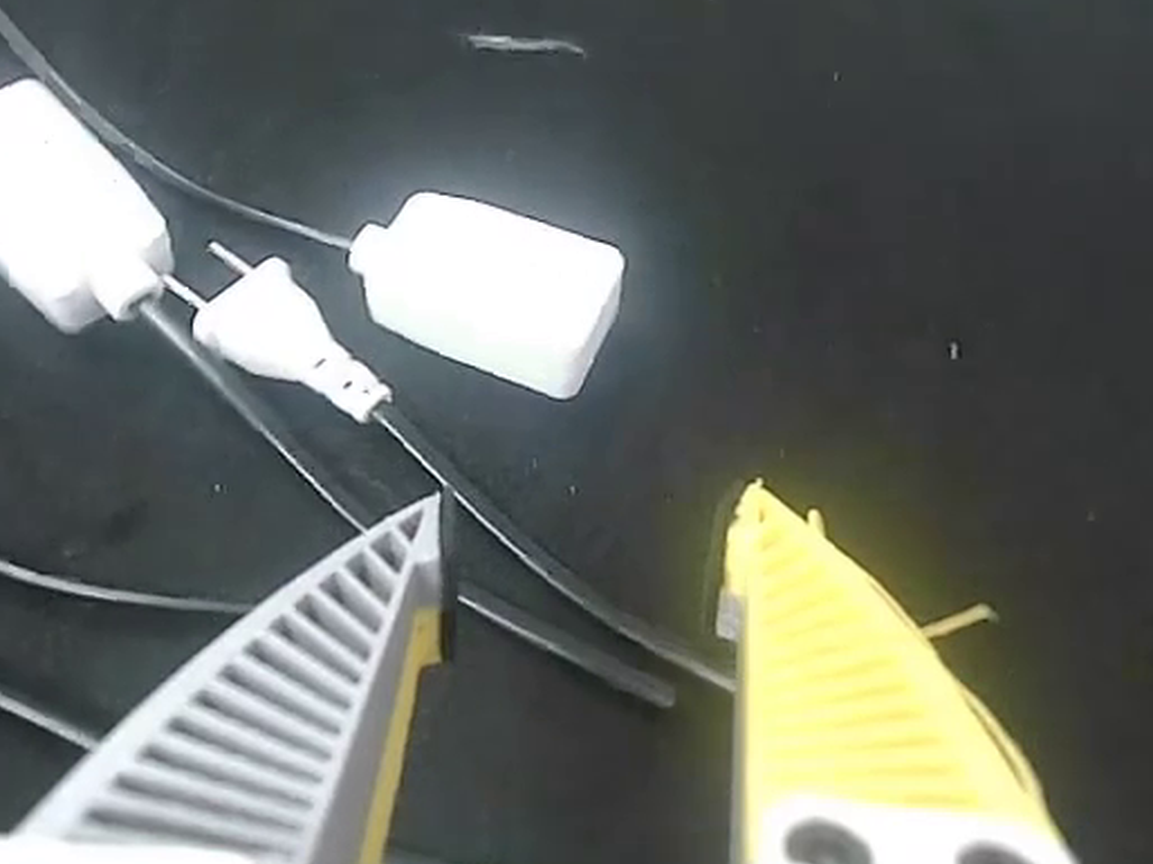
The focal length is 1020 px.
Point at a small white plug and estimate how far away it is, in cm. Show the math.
Position in the image: (261, 322)
Opposite edges: (242, 370), (317, 308)
Size in the image = sqrt((317 - 242)^2 + (370 - 308)^2) = 97 px
True size ≈ 1.9 cm
Depth = focal length * true size / size in the image = 1020 * 1.9 / 97 = 20.0 cm
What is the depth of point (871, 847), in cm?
7.2
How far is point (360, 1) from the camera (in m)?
0.278
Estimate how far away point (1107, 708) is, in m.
0.196
